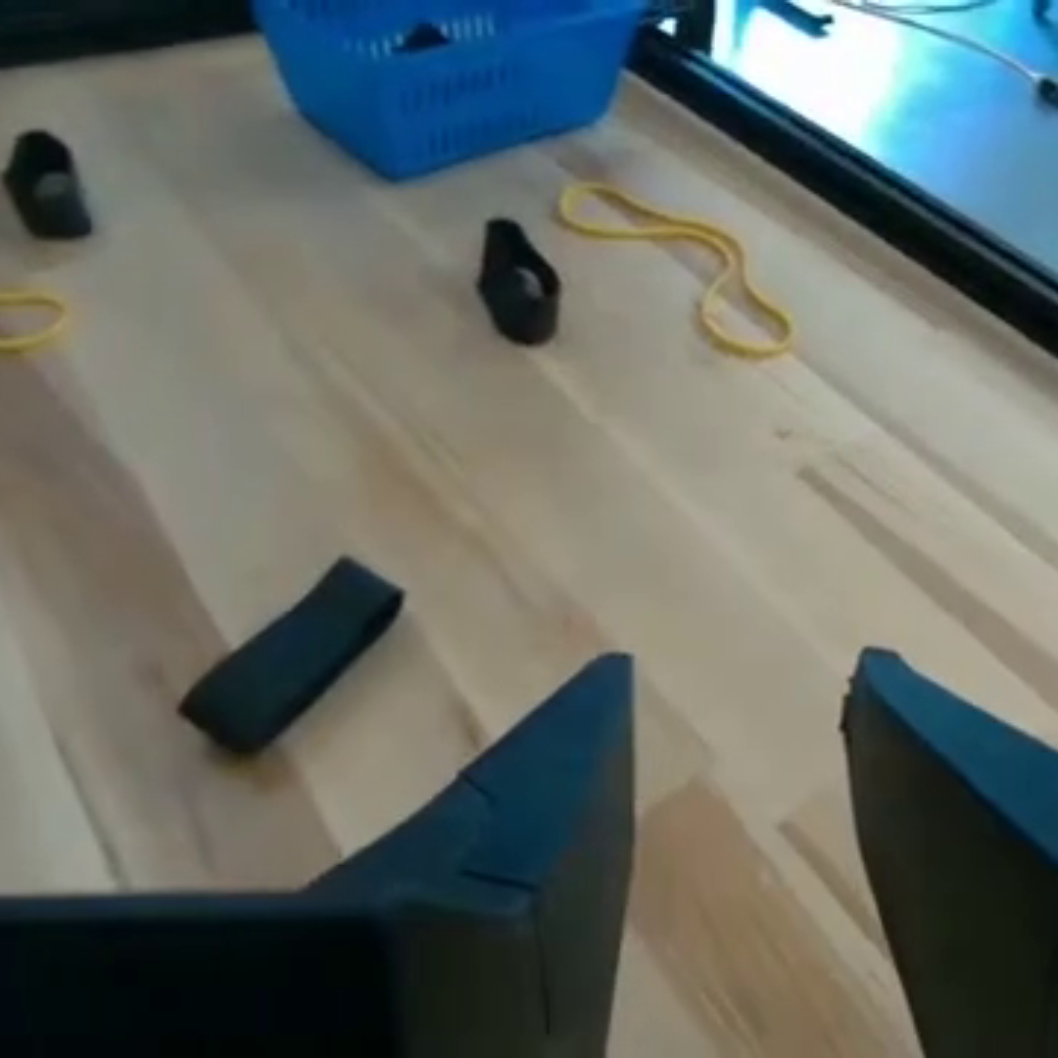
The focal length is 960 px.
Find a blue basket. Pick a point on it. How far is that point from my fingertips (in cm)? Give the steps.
Where the fingertips would meet: at (754, 689), depth ≈ 10.9 cm
Blue basket: at (418, 107), depth ≈ 39.4 cm
Forward = object depth - fingertip depth = 39.4 - 10.9 = 28.5 cm
Right of the fingertips ≈ -11.1 cm
Down from the fingertips ≈ -19.3 cm
Straight-line distance = sqrt(forward^2 + right^2 + down^2) = sqrt(28.5^2 + (-11.1)^2 + (-19.3)^2) = 36.2 cm
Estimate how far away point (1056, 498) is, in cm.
32.7
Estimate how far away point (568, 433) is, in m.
0.321
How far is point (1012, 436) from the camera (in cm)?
34.7
